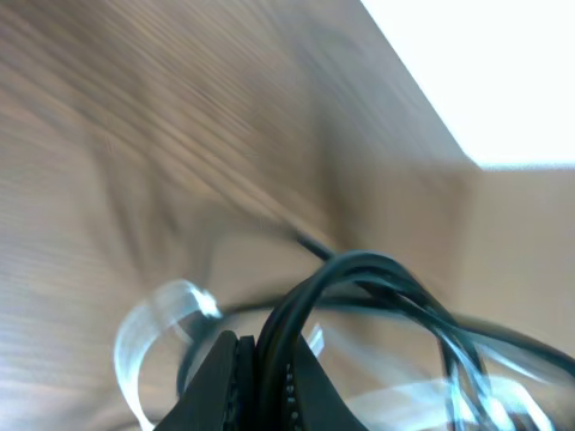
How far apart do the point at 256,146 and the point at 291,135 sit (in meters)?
0.060

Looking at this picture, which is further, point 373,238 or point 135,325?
point 373,238

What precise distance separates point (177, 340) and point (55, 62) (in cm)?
25.0

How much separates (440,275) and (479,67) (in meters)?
0.440

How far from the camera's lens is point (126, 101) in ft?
0.985

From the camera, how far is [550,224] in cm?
88.9

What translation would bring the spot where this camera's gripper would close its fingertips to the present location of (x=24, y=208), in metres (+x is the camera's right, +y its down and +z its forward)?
(-0.170, -0.038, 0.155)

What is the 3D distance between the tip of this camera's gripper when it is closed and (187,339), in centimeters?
29.5

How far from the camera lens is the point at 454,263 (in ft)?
3.125

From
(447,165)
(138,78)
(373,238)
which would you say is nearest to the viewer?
(138,78)

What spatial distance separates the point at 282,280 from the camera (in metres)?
0.464

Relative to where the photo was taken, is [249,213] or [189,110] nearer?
[189,110]

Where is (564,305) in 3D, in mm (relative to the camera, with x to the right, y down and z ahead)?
(571, 187, 836)

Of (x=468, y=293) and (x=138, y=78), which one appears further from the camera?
(x=468, y=293)

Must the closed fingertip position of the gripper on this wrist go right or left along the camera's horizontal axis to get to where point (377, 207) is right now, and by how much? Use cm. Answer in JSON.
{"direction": "right", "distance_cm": 15.1}

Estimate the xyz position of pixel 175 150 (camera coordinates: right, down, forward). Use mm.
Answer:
(-99, -58, 338)

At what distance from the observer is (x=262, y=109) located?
1.371 feet

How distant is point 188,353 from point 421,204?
1.818 feet

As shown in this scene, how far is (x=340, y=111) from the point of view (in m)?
0.531

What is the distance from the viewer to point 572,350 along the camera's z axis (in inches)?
32.06

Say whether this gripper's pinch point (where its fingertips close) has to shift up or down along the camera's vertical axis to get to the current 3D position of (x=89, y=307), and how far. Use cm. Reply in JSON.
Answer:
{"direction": "down", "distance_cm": 3.7}

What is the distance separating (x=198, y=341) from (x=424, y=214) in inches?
22.01

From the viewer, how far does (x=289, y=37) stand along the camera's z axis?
441 mm

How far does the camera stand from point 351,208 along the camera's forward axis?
572 millimetres

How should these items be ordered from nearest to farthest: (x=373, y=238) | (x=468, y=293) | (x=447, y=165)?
(x=373, y=238) < (x=447, y=165) < (x=468, y=293)

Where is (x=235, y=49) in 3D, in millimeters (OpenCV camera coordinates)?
(-52, -164, 382)

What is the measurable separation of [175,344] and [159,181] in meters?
0.151
